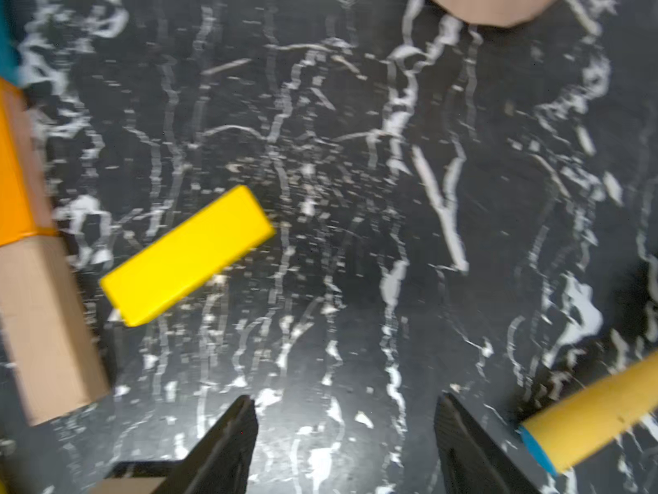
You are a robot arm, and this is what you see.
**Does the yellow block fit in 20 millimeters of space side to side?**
no

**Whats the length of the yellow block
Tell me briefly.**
The estimate for the length of the yellow block is 92 millimeters.

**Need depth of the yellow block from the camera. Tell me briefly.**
From the viewpoint of this photo, the yellow block is 152 millimeters away.

